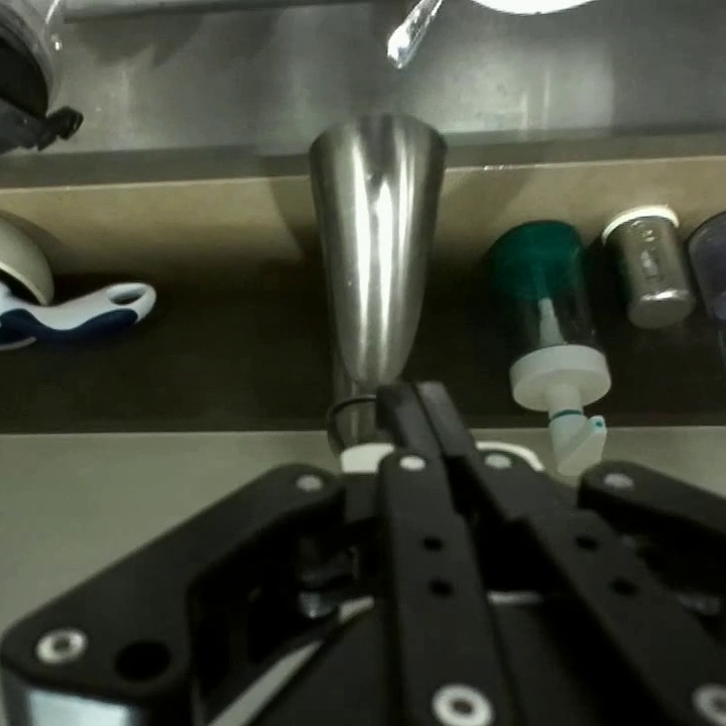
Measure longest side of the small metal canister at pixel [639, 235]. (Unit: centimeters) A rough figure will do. Somewhere around 8 cm.
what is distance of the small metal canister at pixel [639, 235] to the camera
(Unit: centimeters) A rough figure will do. 48 cm.
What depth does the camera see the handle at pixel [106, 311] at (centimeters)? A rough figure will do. Roughly 52 cm from the viewpoint.
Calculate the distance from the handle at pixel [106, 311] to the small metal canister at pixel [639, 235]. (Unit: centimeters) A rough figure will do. Around 36 cm, point to point.
